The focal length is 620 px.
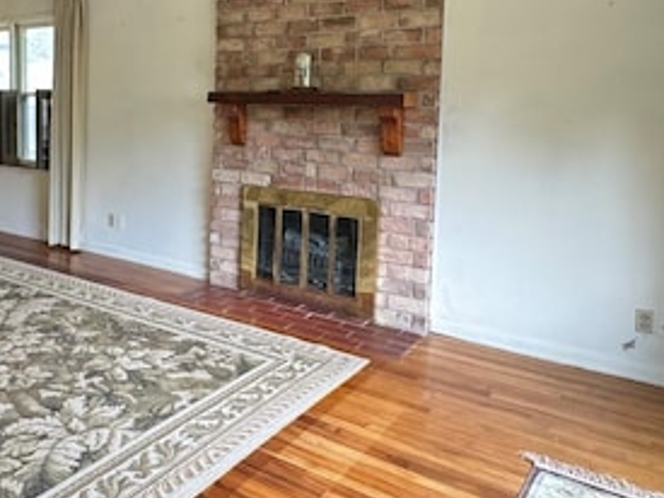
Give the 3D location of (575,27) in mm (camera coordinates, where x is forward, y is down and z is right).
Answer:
(3455, -1198, 1246)

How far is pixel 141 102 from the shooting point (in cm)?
480

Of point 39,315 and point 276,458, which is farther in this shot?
point 39,315

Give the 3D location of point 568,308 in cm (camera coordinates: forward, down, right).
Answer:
(376, 26, 120)

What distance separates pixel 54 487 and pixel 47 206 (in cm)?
398

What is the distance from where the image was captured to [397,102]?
367cm

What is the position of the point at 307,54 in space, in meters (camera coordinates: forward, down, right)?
(4.01, -1.30, -0.18)

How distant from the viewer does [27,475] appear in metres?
2.20

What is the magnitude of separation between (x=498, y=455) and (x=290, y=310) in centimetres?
175

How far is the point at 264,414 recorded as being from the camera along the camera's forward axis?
2.82m

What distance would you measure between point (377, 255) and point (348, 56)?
127 cm

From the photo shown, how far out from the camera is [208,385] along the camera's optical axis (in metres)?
3.01

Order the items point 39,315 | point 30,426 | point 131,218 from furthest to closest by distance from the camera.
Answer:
point 131,218, point 39,315, point 30,426

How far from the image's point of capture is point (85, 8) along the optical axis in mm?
4803

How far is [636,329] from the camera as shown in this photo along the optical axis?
3.64 metres

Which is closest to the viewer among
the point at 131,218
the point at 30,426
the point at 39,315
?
the point at 30,426

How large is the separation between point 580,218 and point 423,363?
1129mm

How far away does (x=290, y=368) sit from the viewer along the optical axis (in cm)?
331

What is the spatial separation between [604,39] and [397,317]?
1932mm

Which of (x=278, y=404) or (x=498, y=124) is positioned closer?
(x=278, y=404)

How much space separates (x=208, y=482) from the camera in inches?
91.5

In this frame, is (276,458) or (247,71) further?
(247,71)

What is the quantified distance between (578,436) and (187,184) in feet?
9.86
